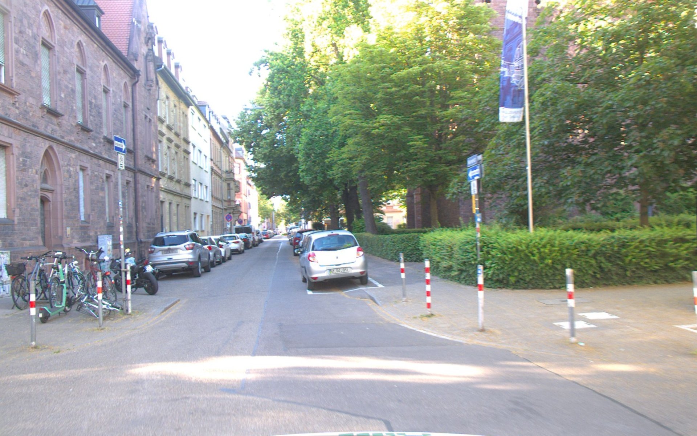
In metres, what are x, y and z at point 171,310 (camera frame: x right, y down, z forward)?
(-3.94, 1.96, 12.61)

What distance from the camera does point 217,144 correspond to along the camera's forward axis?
68439 millimetres

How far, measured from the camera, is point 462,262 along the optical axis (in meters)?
14.5

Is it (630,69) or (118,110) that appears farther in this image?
(118,110)

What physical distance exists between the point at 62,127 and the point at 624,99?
17.7 m

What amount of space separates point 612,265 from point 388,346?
711 cm

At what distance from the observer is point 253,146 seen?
52688mm

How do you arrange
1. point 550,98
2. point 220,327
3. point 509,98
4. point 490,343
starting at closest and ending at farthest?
point 490,343
point 220,327
point 509,98
point 550,98

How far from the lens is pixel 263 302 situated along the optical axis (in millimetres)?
13108

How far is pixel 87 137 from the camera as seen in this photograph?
75.9 ft

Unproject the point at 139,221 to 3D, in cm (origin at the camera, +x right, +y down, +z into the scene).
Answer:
(-1106, 32, 3025)

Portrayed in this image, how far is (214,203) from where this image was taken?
6097 cm

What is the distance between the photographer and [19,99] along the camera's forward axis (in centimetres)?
1721

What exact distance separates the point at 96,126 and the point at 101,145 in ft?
2.74

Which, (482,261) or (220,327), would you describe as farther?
(482,261)

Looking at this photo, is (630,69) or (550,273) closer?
(550,273)

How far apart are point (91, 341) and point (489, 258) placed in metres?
8.34

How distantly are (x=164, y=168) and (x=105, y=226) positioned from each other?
512 inches

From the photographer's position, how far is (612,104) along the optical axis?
15369mm

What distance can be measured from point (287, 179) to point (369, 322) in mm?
43932

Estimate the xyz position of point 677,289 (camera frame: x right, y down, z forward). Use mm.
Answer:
(6431, 1429, 11660)

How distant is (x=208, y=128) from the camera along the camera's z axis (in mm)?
59207

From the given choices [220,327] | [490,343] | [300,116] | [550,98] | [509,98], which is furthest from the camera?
[300,116]
